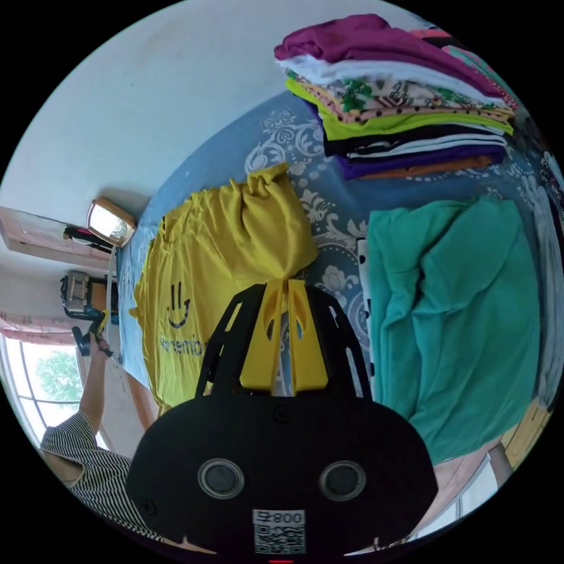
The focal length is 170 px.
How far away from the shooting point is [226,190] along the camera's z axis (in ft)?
1.33

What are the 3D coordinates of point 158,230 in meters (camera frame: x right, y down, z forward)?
(-0.540, -0.225, 0.603)

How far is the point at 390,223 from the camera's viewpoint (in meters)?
0.18

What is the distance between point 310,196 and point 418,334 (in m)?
0.29

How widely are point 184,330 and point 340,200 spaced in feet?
1.71

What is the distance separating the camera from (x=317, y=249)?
0.28 metres

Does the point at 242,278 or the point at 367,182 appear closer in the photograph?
the point at 367,182

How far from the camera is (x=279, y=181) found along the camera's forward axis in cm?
31.8

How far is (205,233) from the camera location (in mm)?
441

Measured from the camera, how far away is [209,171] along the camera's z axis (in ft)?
1.61

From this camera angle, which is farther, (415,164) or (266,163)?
(266,163)

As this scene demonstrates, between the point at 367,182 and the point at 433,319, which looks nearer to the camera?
the point at 433,319

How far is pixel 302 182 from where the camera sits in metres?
0.31

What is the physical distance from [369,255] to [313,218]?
13.2cm

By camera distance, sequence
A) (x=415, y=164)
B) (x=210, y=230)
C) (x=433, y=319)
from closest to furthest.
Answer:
1. (x=433, y=319)
2. (x=415, y=164)
3. (x=210, y=230)

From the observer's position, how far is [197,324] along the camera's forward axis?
412mm

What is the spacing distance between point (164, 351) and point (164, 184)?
0.86m

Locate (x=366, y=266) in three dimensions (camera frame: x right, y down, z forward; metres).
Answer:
(0.119, -0.023, 0.218)

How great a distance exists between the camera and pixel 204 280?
41.7cm

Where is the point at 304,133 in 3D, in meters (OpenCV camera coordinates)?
(0.055, -0.377, 0.328)

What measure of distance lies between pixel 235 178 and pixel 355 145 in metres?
0.35

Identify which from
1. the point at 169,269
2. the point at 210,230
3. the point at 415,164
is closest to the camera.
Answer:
the point at 415,164

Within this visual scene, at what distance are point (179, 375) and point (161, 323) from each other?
20.3 centimetres
